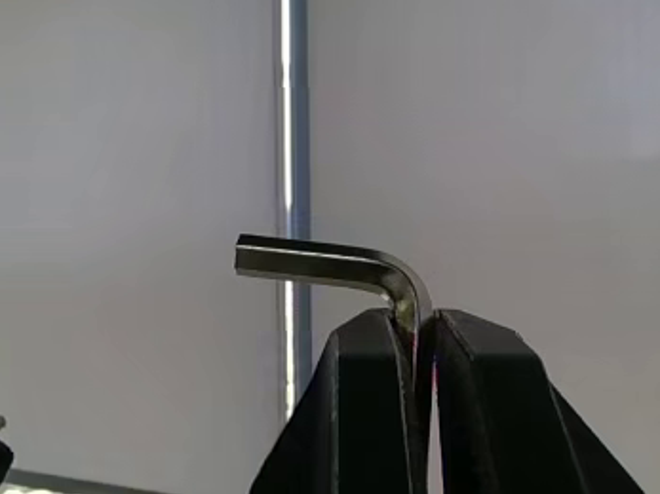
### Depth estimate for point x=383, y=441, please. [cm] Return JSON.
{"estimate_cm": 6.6}

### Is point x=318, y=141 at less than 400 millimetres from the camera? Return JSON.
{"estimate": false}

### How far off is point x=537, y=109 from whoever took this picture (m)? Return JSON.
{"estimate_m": 0.689}

